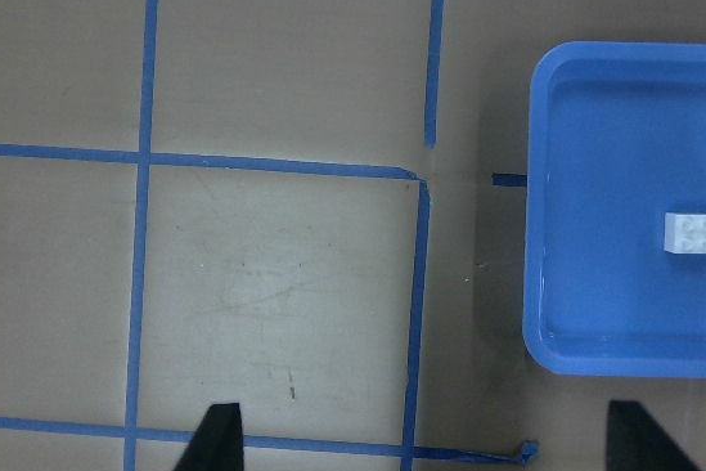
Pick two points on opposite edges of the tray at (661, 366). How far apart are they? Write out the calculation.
Real size: about 26.6 cm
Edge pixels: (655, 376), (662, 44)
Size in pixels = sqrt((662 - 655)^2 + (376 - 44)^2) = 332 px
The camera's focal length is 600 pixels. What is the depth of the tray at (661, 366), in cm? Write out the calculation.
Depth = focal length * real size / size in pixels = 600 * 26.6 / 332 = 48.1 cm
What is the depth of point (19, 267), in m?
0.518
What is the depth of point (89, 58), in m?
0.511
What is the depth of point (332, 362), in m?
0.516
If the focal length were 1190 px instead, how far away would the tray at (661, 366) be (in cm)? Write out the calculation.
Depth = focal length * real size / size in pixels = 1190 * 26.6 / 332 = 95.3 cm
